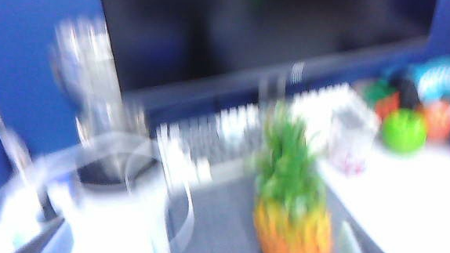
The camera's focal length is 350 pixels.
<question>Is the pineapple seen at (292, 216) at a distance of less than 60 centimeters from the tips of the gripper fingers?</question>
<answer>yep</answer>
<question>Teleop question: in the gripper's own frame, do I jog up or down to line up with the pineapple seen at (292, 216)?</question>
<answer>down</answer>
